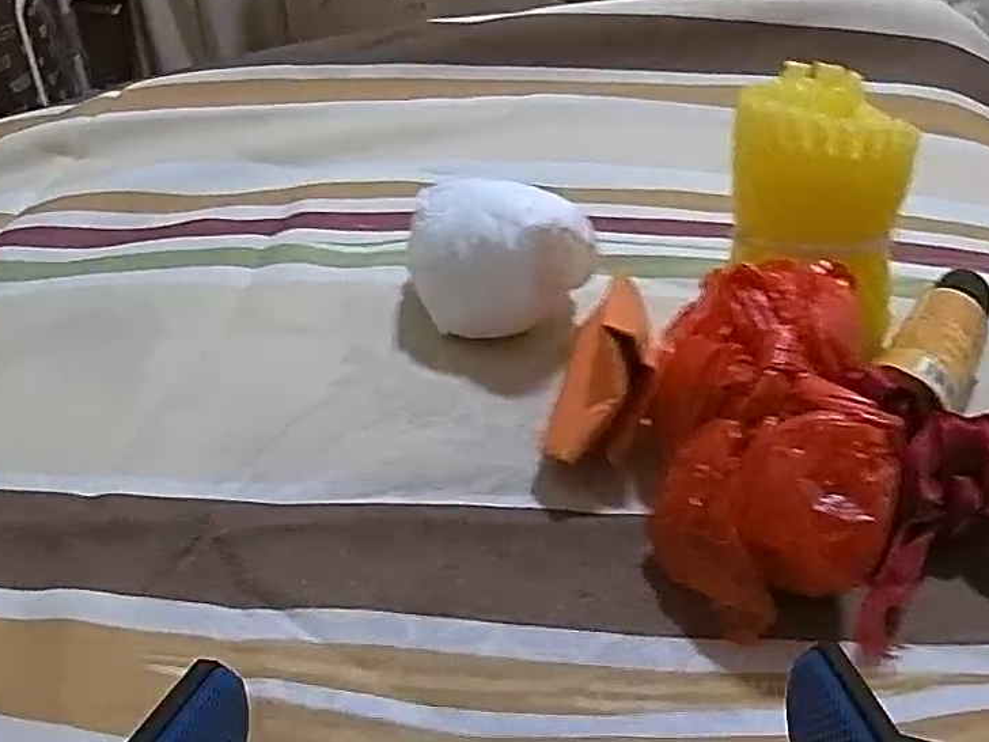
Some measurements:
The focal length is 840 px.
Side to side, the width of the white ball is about 0.049 metres.
